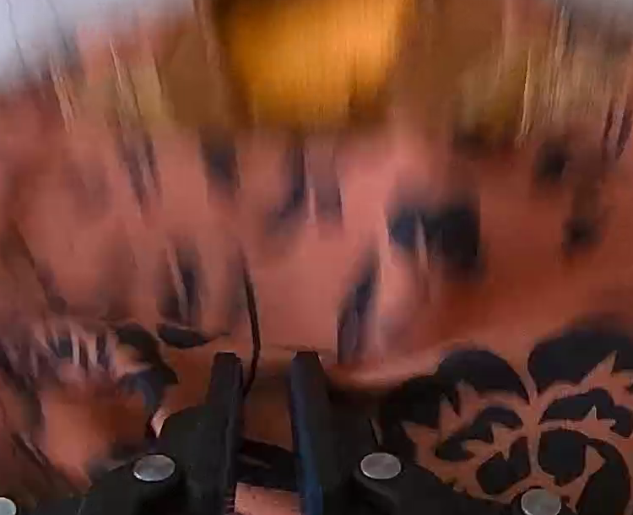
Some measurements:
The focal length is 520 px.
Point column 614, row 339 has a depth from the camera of 0.11 m.
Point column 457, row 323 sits 0.12 m from the camera.
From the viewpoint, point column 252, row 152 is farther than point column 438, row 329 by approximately 0.03 m.
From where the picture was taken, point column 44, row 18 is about 0.25 m away.
